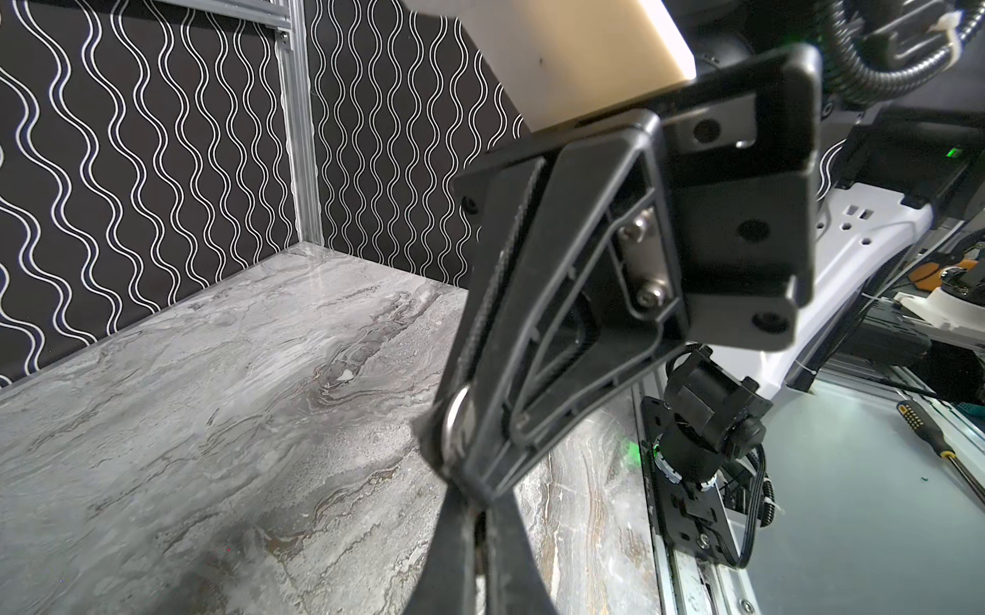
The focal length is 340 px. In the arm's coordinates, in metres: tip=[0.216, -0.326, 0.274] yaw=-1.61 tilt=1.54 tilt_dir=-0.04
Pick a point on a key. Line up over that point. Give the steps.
Key: pixel (454, 427)
Where the gripper would land: (481, 487)
Gap right in the picture ≈ -0.010 m
Gap up in the picture ≈ -0.009 m, after correcting for the viewing angle (in raw pixels, the point is above the landing spot)
Picture right, in the arm's axes = (cos(yaw), sin(yaw)) = (cos(-1.61), sin(-1.61)) = (-0.039, -0.999)
Picture up, in the arm's axes = (-sin(yaw), cos(yaw)) = (0.999, -0.039)
Move = gap right * picture right + gap up * picture up = -0.010 * (-0.039, -0.999) + (-0.009) * (0.999, -0.039) = (-0.009, 0.010) m
New position = tip + move = (0.216, -0.326) + (-0.009, 0.010) = (0.207, -0.316) m
Length of the move = sqrt((-0.009)^2 + 0.010^2) = 0.013 m
Lined up before the move (within 0.02 m)? 0.013 < 0.02, so yes
